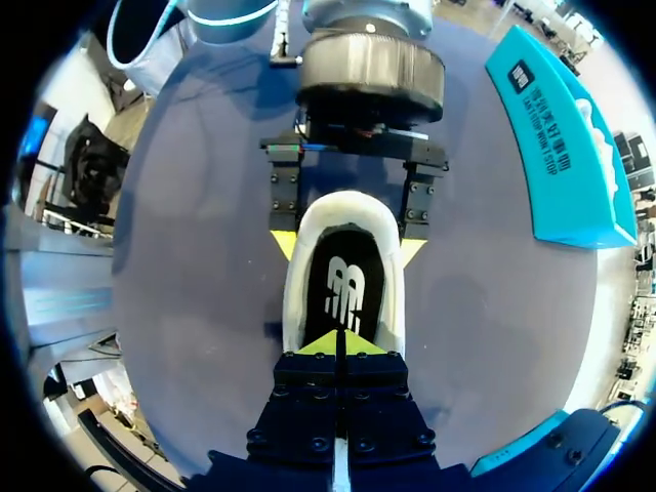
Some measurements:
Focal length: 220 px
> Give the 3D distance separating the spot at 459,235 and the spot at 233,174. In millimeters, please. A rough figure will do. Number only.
259
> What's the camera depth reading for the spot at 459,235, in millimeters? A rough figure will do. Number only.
212
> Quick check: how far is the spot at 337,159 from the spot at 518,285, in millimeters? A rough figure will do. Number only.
273
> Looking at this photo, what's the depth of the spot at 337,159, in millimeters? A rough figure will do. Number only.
212
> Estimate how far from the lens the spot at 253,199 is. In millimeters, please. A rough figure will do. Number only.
207
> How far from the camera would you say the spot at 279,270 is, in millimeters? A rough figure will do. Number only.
204
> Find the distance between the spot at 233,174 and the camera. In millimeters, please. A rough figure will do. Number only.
208
